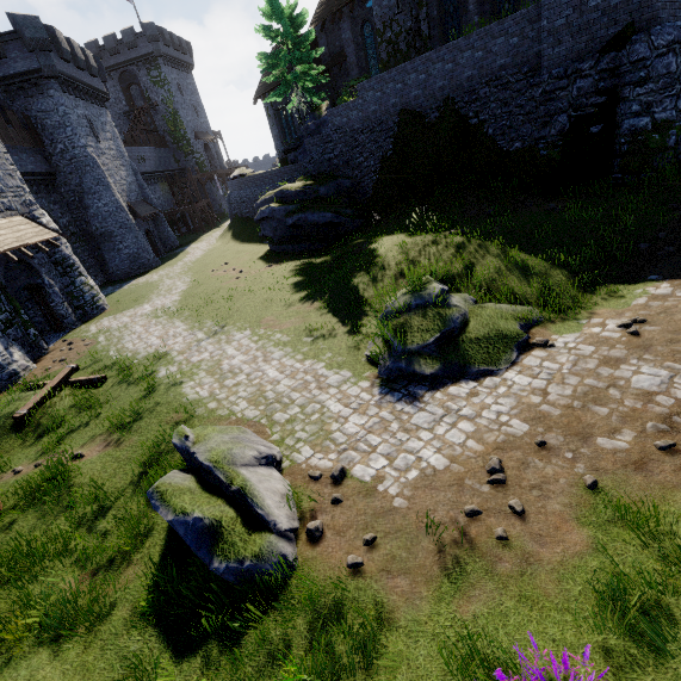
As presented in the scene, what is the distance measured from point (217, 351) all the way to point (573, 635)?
37.9ft

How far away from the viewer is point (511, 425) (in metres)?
6.72

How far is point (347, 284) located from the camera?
15.0 metres

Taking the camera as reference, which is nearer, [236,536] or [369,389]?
[236,536]

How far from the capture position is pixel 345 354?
34.7 ft

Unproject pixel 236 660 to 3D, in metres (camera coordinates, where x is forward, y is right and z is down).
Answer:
(4.35, -1.20, 3.71)

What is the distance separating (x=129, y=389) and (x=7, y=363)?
693 cm

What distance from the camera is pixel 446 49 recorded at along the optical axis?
17136 mm

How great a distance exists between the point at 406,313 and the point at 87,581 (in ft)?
26.1

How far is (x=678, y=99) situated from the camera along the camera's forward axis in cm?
1192

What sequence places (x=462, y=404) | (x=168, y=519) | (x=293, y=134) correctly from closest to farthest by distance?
(x=168, y=519) < (x=462, y=404) < (x=293, y=134)

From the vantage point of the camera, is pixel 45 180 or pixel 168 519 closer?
pixel 168 519

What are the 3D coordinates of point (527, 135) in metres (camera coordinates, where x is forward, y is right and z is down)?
(15.78, 7.68, -8.38)

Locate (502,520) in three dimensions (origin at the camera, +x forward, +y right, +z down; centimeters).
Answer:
(516, 223, 247)

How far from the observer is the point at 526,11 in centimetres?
1443

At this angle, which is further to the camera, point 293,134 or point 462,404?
point 293,134

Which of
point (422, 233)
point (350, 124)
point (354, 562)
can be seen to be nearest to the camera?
point (354, 562)

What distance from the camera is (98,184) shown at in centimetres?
2965

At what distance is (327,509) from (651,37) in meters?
16.7

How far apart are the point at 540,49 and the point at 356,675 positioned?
1943 centimetres

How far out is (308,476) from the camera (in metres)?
6.75

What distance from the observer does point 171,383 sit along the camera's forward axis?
11.2m

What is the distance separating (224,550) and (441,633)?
2.82 m
